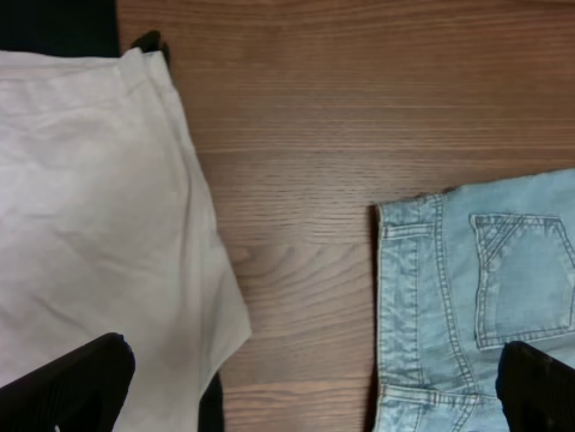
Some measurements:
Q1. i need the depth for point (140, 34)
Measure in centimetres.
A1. About 36.0 centimetres.

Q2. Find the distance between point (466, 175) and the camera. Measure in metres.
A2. The camera is 0.384 metres from point (466, 175).

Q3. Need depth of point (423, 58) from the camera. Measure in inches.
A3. I'd estimate 15.2 inches.

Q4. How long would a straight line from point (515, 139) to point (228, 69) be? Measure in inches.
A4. Best guess: 11.8 inches.

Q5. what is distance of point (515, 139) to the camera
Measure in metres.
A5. 0.391 metres from the camera.

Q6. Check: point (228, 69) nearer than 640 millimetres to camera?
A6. Yes

